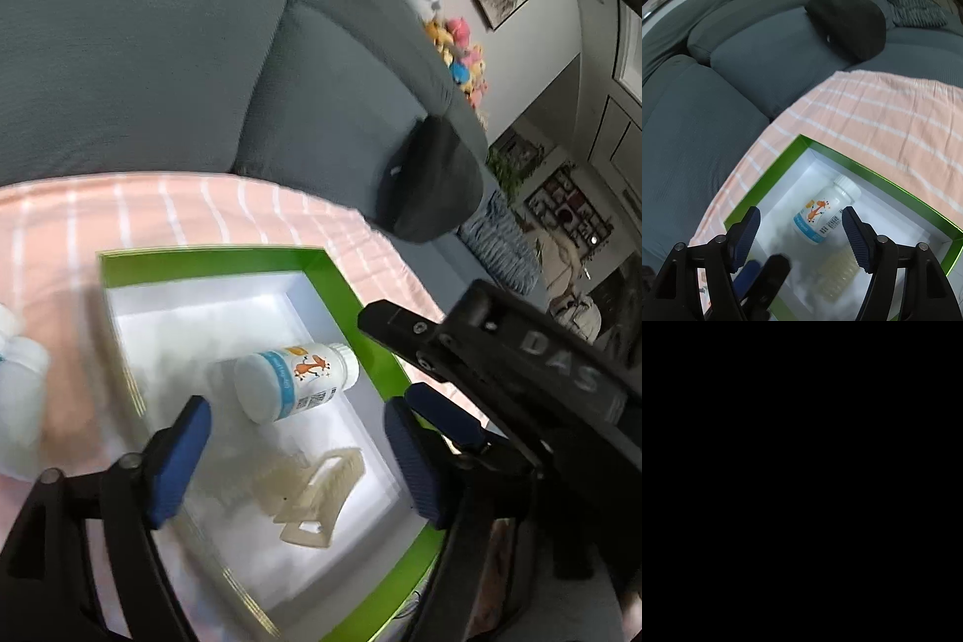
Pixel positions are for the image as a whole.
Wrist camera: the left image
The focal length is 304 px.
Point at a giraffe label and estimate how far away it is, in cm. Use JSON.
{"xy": [295, 383], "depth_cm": 19.5}
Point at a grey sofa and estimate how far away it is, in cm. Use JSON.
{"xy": [152, 84], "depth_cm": 19.9}
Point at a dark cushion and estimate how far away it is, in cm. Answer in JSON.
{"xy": [433, 182], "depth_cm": 51.5}
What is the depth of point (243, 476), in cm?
18.6
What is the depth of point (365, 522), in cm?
20.8
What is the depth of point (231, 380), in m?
0.22
